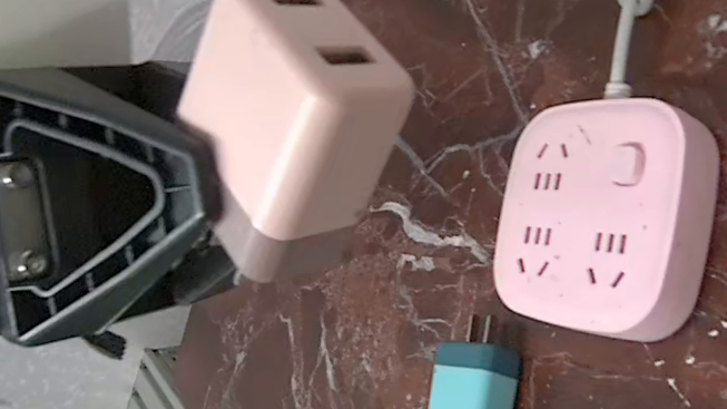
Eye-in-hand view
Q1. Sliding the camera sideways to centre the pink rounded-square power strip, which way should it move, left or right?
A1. Right

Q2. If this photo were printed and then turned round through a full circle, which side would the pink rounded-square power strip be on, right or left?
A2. Right

